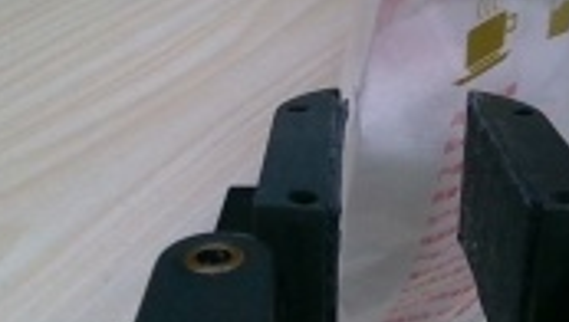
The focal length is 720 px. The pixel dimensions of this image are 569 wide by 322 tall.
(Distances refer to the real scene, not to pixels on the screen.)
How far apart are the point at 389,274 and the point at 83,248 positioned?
0.361 ft

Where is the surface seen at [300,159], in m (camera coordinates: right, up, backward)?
(0.002, 0.000, -0.091)

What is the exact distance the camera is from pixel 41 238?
223 millimetres

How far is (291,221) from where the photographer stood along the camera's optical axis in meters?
0.080

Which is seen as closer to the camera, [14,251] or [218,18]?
[14,251]

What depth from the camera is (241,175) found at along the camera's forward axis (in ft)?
0.796

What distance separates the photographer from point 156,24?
0.971 feet

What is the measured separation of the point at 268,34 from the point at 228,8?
2.3 cm

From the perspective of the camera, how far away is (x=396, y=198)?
0.433 feet

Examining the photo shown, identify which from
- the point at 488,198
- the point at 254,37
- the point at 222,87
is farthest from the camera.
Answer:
the point at 254,37

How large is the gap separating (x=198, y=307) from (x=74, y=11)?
25.3cm

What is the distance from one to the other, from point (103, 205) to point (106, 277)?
0.090ft

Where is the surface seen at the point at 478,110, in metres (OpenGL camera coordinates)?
(0.029, 0.008, -0.104)

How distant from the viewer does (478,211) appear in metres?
0.101

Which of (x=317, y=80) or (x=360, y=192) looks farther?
(x=317, y=80)

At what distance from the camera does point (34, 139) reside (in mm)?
250

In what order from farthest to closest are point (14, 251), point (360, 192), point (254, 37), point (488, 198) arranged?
point (254, 37) > point (14, 251) > point (360, 192) > point (488, 198)

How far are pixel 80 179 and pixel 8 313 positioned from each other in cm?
5.1

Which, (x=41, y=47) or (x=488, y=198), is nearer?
(x=488, y=198)

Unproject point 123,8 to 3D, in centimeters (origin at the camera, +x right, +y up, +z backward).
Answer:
(-6.5, 6.3, -30.1)

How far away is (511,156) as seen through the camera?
0.292ft

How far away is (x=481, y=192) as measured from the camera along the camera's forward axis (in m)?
0.099

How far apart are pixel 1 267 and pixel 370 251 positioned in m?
0.124
